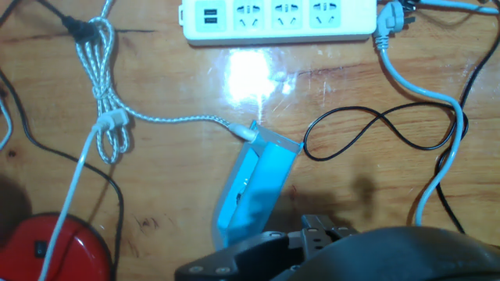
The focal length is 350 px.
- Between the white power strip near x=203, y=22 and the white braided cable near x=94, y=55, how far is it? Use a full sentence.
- The white power strip near x=203, y=22 lies at a distance from the white braided cable near x=94, y=55 of about 13.6 centimeters.
